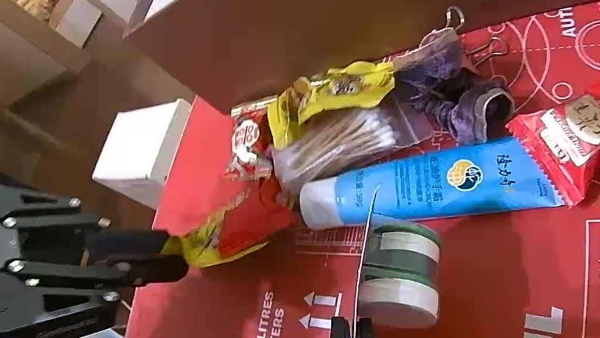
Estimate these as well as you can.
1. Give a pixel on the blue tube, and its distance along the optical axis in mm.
[429, 184], 214 millimeters
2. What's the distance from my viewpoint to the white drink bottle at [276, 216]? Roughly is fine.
Not in the image
